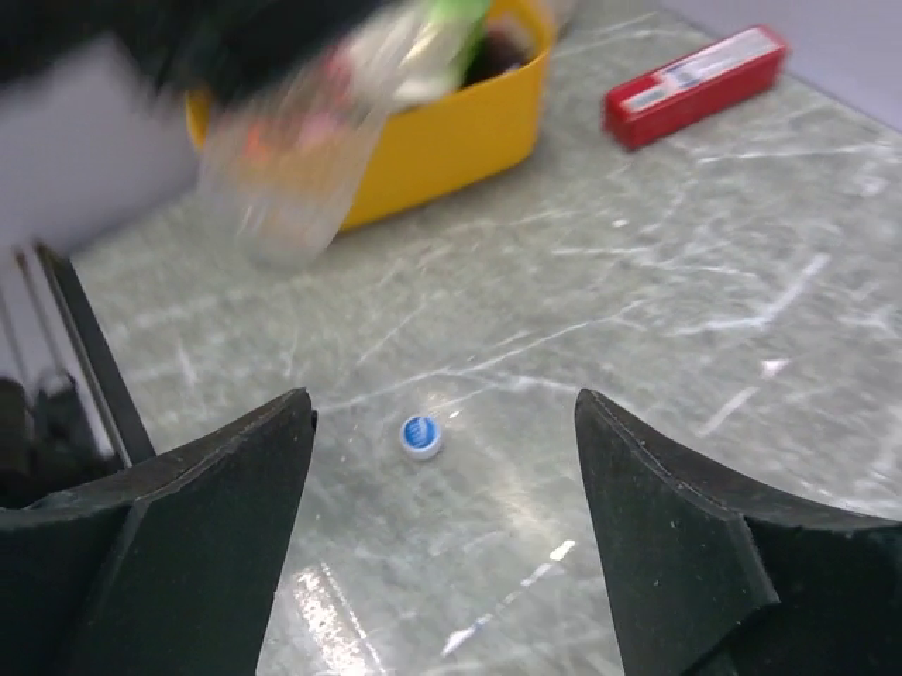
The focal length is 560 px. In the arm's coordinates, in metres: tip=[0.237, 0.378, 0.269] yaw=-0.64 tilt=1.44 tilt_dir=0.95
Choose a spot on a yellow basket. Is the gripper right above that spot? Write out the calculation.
Yellow basket: pixel (448, 144)
Going straight down, the gripper lands at: (501, 568)
Error right in the picture ~ -0.030 m
Error up in the picture ~ 0.325 m
Picture right, in the arm's axes = (cos(yaw), sin(yaw)) = (cos(-0.64), sin(-0.64)) = (0.802, -0.597)
Picture up, in the arm's axes = (-sin(yaw), cos(yaw)) = (0.597, 0.802)
Move = error right * picture right + error up * picture up = -0.030 * (0.802, -0.597) + 0.325 * (0.597, 0.802) = (0.170, 0.279) m
New position = tip + move = (0.237, 0.378) + (0.170, 0.279) = (0.407, 0.657) m
Distance to move = sqrt(0.170**2 + 0.279**2) = 0.327 m
Lined up (within 0.02 m)? 0.327 >= 0.02, so no
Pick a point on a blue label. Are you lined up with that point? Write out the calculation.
Blue label: pixel (420, 430)
Going straight down, the gripper lands at: (501, 568)
Error right in the picture ~ -0.055 m
Error up in the picture ~ 0.092 m
Picture right, in the arm's axes = (cos(yaw), sin(yaw)) = (cos(-0.64), sin(-0.64)) = (0.802, -0.597)
Picture up, in the arm's axes = (-sin(yaw), cos(yaw)) = (0.597, 0.802)
Move = error right * picture right + error up * picture up = -0.055 * (0.802, -0.597) + 0.092 * (0.597, 0.802) = (0.011, 0.107) m
New position = tip + move = (0.237, 0.378) + (0.011, 0.107) = (0.248, 0.485) m
Distance to move = sqrt(0.011**2 + 0.107**2) = 0.108 m
Lined up (within 0.02 m)? 0.108 >= 0.02, so no
